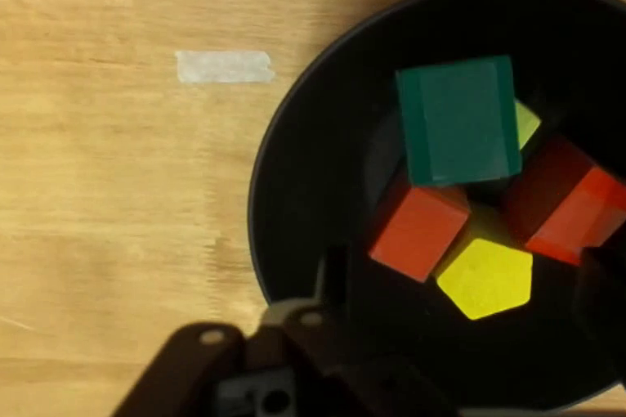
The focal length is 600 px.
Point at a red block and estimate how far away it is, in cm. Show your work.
Position in the image: (568, 204)
Endpoints: (532, 251), (596, 164)
Size in the image = √((596 - 532)² + (251 - 164)²) = 108 px
Real size ≈ 4.1 cm
Depth = focal length · real size / size in the image = 600 · 4.1 / 108 = 22.8 cm
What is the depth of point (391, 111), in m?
0.257
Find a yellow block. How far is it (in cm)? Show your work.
Position in the image: (484, 271)
Endpoints: (458, 238), (517, 306)
Size in the image = √((517 - 458)² + (306 - 238)²) = 90 px
Real size ≈ 3.9 cm
Depth = focal length · real size / size in the image = 600 · 3.9 / 90 = 26.0 cm
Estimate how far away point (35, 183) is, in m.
0.279
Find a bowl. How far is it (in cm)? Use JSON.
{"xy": [614, 85], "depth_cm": 22.4}
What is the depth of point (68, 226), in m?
0.288
